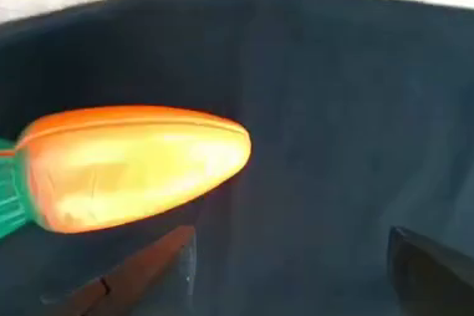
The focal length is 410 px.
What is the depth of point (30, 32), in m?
0.12
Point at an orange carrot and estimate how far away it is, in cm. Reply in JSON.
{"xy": [102, 171], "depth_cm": 11.7}
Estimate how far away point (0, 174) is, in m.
0.11
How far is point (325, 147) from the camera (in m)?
0.17
